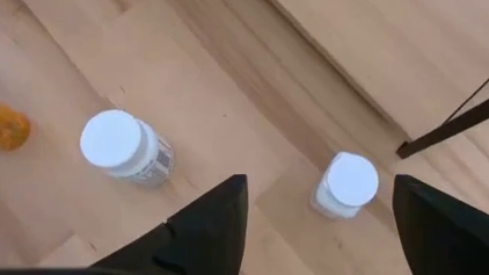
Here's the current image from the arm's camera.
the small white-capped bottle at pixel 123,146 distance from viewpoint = 27.0 centimetres
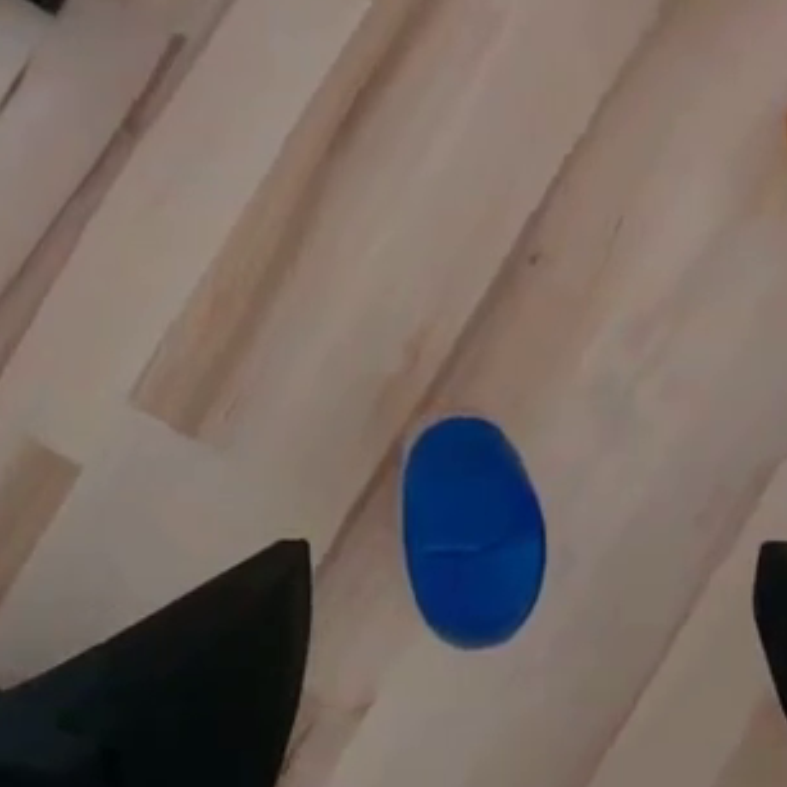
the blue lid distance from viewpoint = 23.2 centimetres
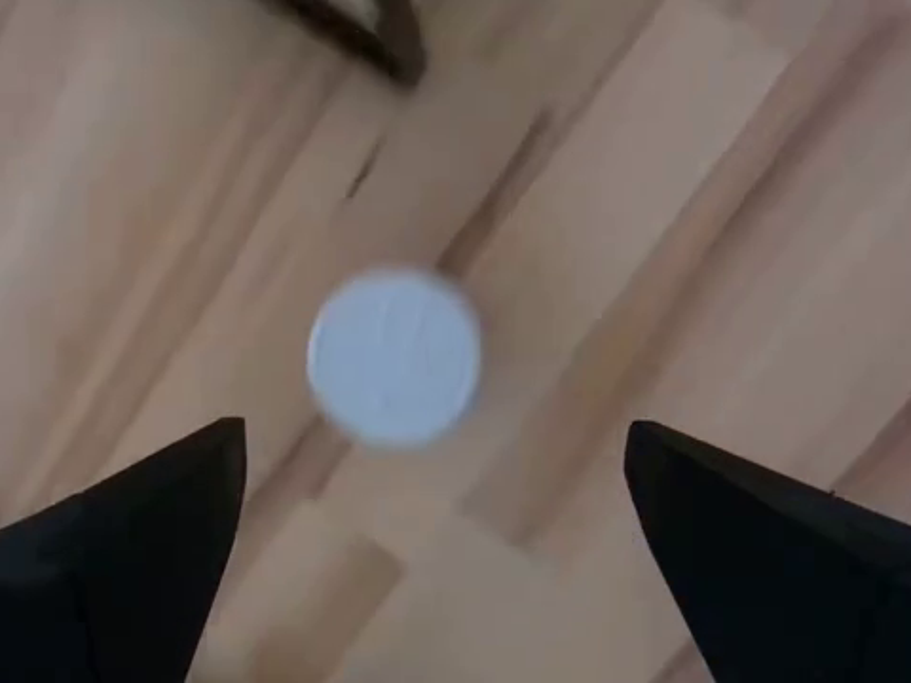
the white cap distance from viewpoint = 13.1 centimetres
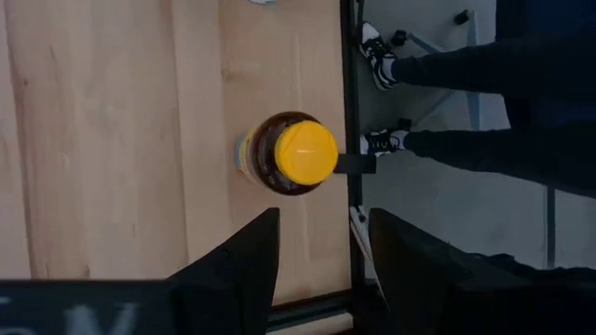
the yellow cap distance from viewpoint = 22.5 centimetres
